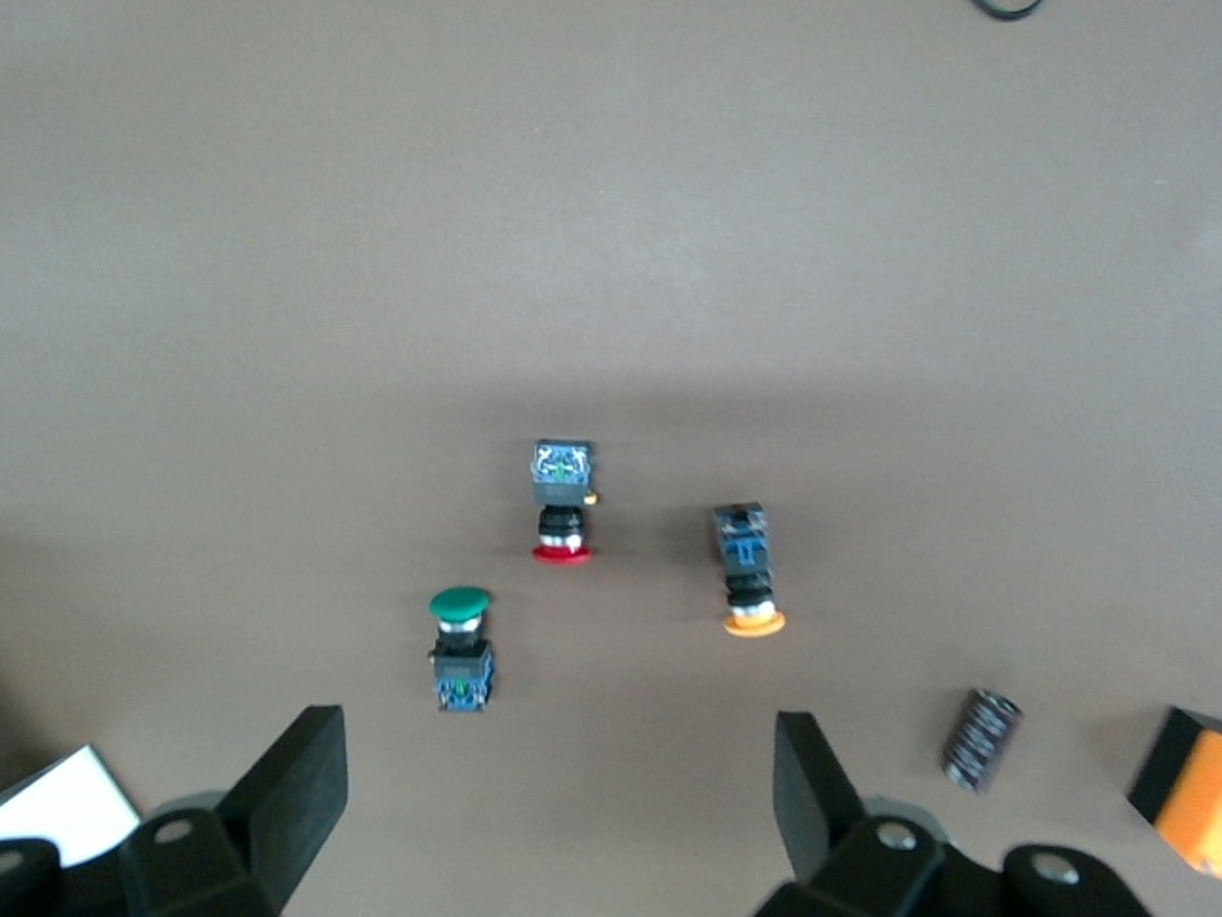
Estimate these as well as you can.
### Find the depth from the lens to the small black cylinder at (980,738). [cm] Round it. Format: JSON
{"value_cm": 49}

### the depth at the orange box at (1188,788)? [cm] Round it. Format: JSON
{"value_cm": 47}

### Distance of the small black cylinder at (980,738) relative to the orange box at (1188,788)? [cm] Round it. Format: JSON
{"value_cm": 13}

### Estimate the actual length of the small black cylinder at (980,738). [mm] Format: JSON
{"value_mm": 66}

